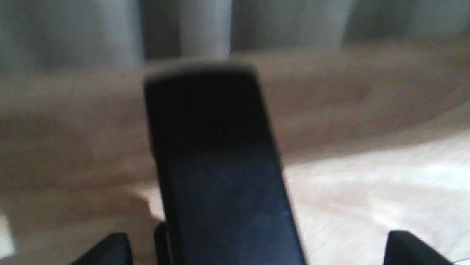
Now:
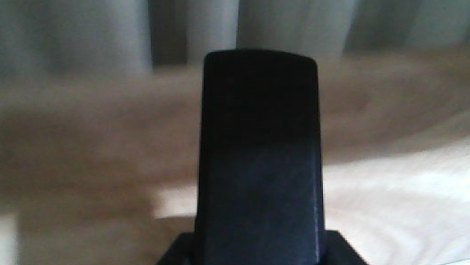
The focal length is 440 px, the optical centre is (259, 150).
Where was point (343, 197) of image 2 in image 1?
[345, 191]
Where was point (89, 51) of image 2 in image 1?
[77, 47]
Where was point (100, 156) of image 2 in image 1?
[86, 154]
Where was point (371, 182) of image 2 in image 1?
[375, 176]
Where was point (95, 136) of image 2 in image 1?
[81, 133]
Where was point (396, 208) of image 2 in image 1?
[403, 203]
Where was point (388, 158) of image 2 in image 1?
[393, 150]
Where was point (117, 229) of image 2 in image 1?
[104, 230]
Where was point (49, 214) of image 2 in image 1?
[31, 215]
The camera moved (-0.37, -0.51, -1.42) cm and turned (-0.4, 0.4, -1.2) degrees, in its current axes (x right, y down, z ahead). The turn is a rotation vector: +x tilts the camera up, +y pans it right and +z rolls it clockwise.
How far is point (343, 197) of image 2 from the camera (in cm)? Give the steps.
In image 1: (345, 191)
Lens distortion: small
Corrected for the turn = (345, 191) rotated by (0.4, -0.4, 1.2) degrees = (341, 190)
Shift in y = 190 − 197 = -7 px, too small to triangulate
Depth ≈ 23.7 cm
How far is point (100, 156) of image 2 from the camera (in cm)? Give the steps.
In image 1: (86, 154)
Lens distortion: small
Corrected for the turn = (86, 154) rotated by (0.4, -0.4, 1.2) degrees = (82, 147)
Shift in x = 82 − 100 = -18 px
Pixels from centre = 82 − 259 = -177 px
Depth = (focal length × move right − pixels from centre × move ahead) ÷ shift = (440 × (-0.37) − (-177) × (-1.42)) ÷ (-18) = (-162.8 − 251.34) ÷ (-18) = -414.14 ÷ (-18) = 23.0 cm
